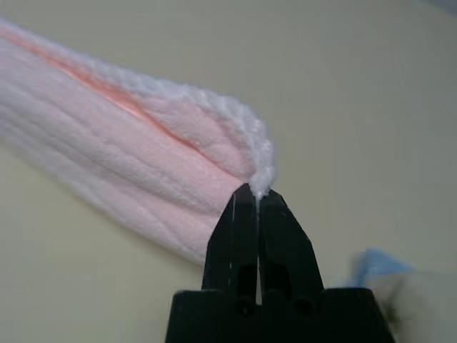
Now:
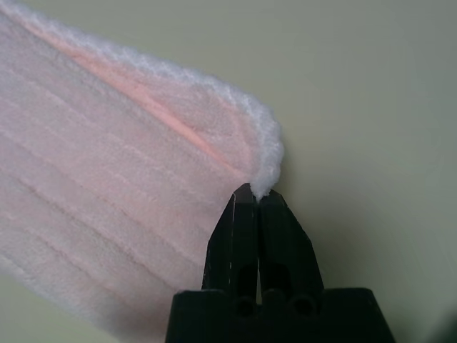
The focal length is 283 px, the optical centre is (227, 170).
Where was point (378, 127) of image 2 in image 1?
hidden
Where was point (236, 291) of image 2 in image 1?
on the gripper
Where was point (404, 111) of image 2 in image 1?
hidden
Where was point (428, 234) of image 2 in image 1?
hidden
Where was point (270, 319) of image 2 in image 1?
on the gripper
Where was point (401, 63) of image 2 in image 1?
hidden
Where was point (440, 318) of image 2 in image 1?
out of view
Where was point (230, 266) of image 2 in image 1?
on the gripper
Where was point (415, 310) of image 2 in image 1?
out of view
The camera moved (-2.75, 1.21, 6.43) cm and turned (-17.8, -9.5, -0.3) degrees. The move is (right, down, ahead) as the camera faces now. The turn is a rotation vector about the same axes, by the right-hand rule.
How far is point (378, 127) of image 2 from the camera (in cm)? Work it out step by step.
Same point in image 1: hidden, so can't triangulate
Estimated depth ~ 15.8 cm
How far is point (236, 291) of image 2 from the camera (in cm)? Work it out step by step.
Same point in image 1: it moves with the camera, so can't triangulate
Estimated depth ~ 7.3 cm
